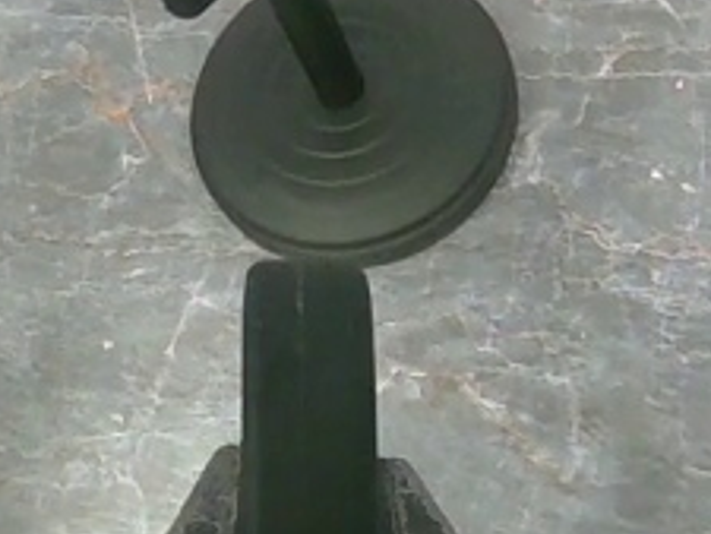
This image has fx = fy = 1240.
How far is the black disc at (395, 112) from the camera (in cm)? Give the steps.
True size: about 11.1 cm
Edges: (194, 112), (516, 112)
Size in pixels = 516 - 194 = 322 px
Depth = focal length * true size / size in pixels = 1240 * 11.1 / 322 = 42.7 cm
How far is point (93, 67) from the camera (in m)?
0.461
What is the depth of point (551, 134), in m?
0.412
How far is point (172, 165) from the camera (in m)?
0.441
